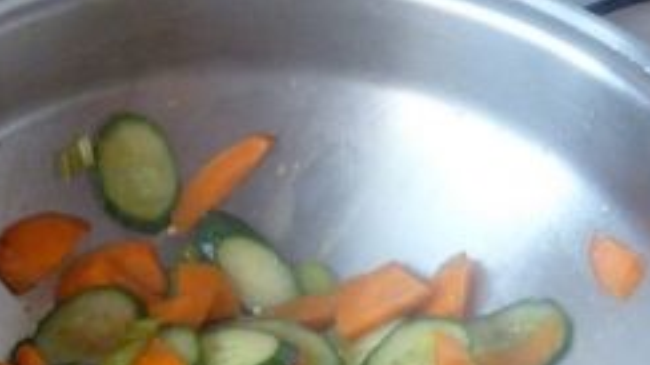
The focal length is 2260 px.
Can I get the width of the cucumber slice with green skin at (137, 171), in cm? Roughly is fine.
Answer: ~3cm.
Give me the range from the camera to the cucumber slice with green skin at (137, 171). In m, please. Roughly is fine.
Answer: ~0.76m.
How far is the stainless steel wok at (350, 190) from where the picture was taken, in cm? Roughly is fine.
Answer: ~77cm.
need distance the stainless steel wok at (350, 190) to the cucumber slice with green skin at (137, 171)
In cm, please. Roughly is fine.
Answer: ~7cm.
